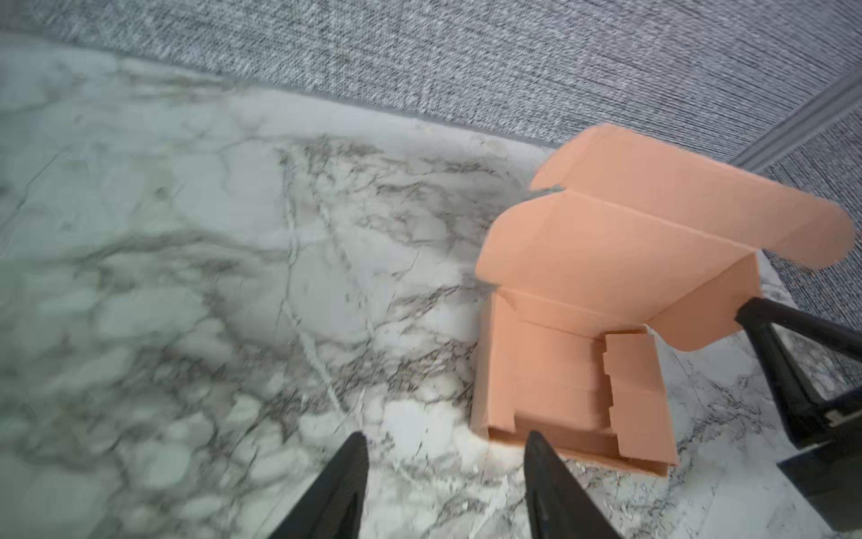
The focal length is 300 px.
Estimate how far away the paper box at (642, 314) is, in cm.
20.7
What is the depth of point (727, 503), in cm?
29.3
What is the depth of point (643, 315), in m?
0.269
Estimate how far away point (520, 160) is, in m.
0.424
